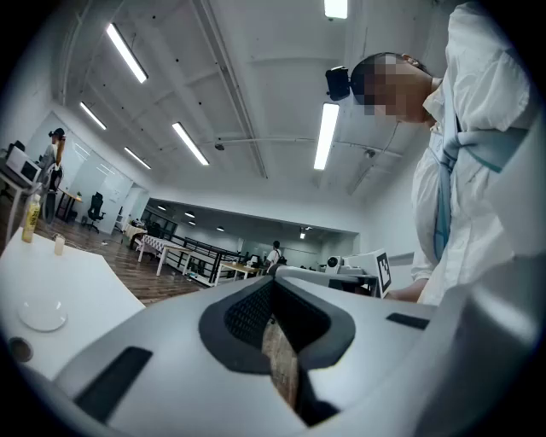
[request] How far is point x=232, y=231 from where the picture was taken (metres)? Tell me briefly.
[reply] Depth: 5.02 m.
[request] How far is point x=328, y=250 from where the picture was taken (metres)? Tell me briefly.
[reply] Depth: 4.77 m.
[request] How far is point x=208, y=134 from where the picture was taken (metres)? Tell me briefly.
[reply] Depth: 2.70 m.
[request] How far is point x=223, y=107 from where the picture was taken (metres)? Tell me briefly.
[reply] Depth: 2.02 m.
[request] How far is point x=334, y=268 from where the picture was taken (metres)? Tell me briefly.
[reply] Depth: 0.18 m.
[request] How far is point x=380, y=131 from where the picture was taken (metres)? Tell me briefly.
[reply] Depth: 1.54 m.
